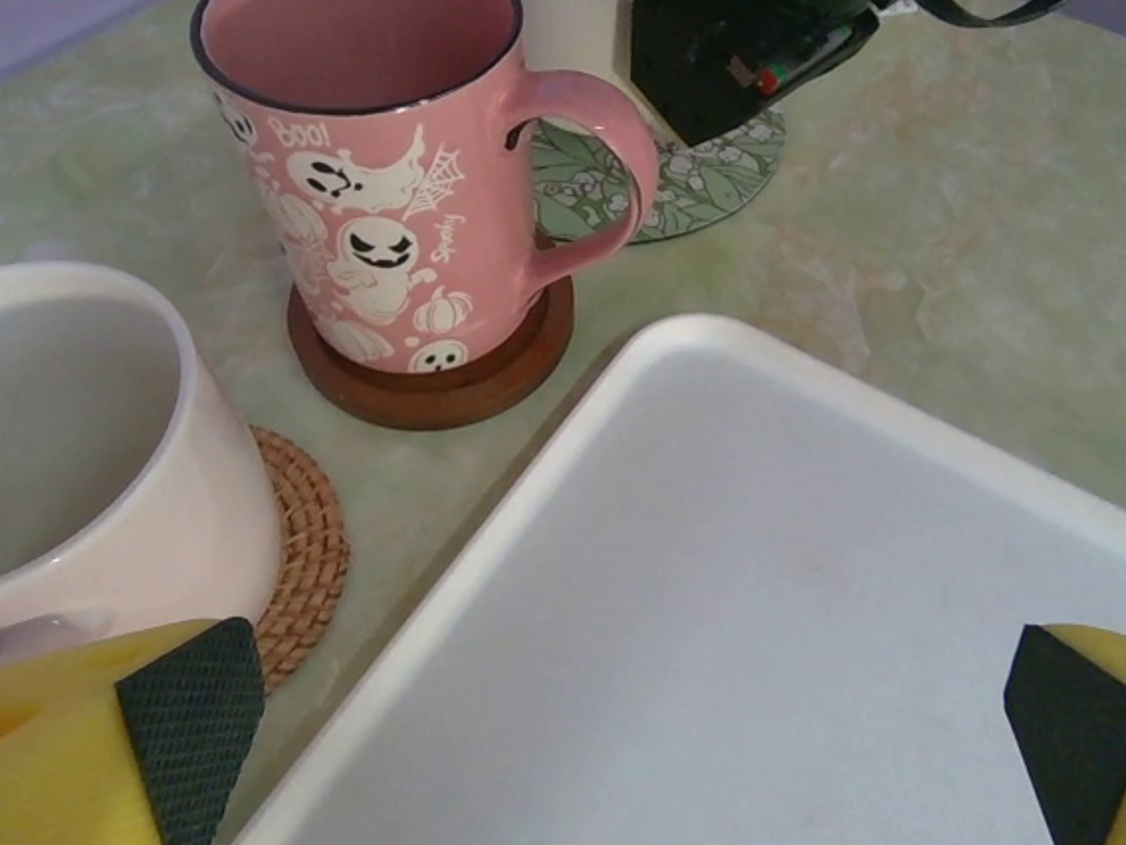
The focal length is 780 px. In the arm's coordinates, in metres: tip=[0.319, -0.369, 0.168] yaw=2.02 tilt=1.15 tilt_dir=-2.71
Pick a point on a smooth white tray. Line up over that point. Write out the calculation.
Smooth white tray: at (730, 625)
Where the gripper would land: (609, 797)
Offset right in the picture ≈ 0.037 m
Offset up in the picture ≈ 0.049 m
Picture right, in the arm's axes = (cos(yaw), sin(yaw)) = (cos(2.02), sin(2.02)) = (-0.434, 0.901)
Picture up, in the arm's axes = (-sin(yaw), cos(yaw)) = (-0.901, -0.434)
Move = offset right × picture right + offset up × picture up = 0.037 × (-0.434, 0.901) + 0.049 × (-0.901, -0.434) = (-0.060, 0.012) m
Target = tip + move = (0.319, -0.369) + (-0.060, 0.012) = (0.259, -0.357) m
Length of the move = √((-0.060)² + 0.012²) = 0.061 m
Already lined up (within 0.02 m)? 0.061 ≥ 0.02, so no
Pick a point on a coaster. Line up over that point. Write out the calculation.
Coaster: at (294, 621)
Where the gripper would land: (609, 797)
Offset right in the picture ≈ -0.096 m
Offset up in the picture ≈ 0.044 m
Picture right, in the arm's axes = (cos(yaw), sin(yaw)) = (cos(2.02), sin(2.02)) = (-0.434, 0.901)
Picture up, in the arm's axes = (-sin(yaw), cos(yaw)) = (-0.901, -0.434)
Move = offset right × picture right + offset up × picture up = -0.096 × (-0.434, 0.901) + 0.044 × (-0.901, -0.434) = (0.002, -0.106) m
Target = tip + move = (0.319, -0.369) + (0.002, -0.106) = (0.321, -0.475) m
Length of the move = √(0.002² + (-0.106)²) = 0.106 m
Already lined up (within 0.02 m)? 0.106 ≥ 0.02, so no
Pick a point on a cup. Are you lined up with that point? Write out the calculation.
Cup: at (359, 56)
Where the gripper would land: (609, 797)
Offset right in the picture ≈ -0.087 m
Offset up in the picture ≈ 0.195 m
Picture right, in the arm's axes = (cos(yaw), sin(yaw)) = (cos(2.02), sin(2.02)) = (-0.434, 0.901)
Picture up, in the arm's axes = (-sin(yaw), cos(yaw)) = (-0.901, -0.434)
Move = offset right × picture right + offset up × picture up = -0.087 × (-0.434, 0.901) + 0.195 × (-0.901, -0.434) = (-0.138, -0.163) m
Target = tip + move = (0.319, -0.369) + (-0.138, -0.163) = (0.181, -0.532) m
Length of the move = √((-0.138)² + (-0.163)²) = 0.214 m
Lined up (within 0.02 m)? 0.214 ≥ 0.02, so no
